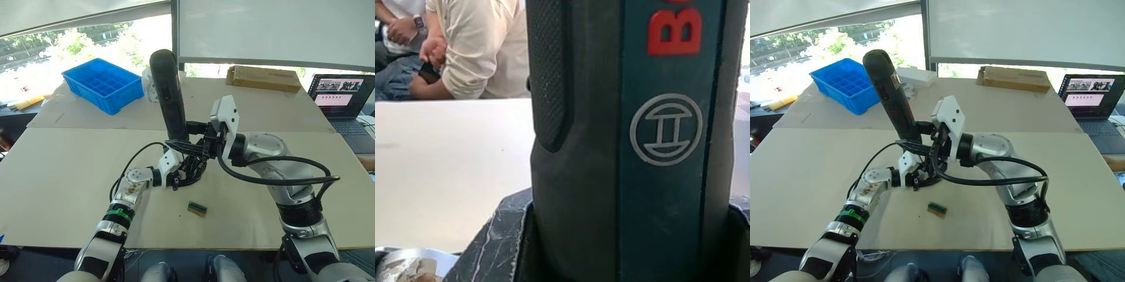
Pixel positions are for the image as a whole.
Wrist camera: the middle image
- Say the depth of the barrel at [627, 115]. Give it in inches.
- I'd estimate 2.3in.
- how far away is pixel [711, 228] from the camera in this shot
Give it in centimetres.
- I'd estimate 6.7cm.
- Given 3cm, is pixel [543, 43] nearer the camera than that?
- no
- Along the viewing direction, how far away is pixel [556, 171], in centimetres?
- The camera is 6.5cm from pixel [556, 171].
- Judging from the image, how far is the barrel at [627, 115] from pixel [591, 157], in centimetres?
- roughly 0.9cm
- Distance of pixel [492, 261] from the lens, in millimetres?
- About 64mm from the camera.
